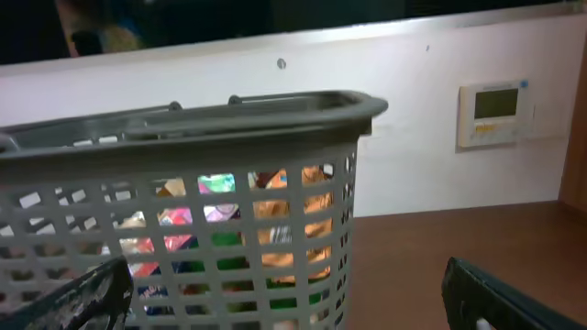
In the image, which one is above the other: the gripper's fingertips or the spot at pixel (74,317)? the gripper's fingertips
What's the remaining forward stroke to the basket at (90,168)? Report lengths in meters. 0.105
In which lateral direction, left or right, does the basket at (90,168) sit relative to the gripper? left
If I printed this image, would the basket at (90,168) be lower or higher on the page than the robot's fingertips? higher
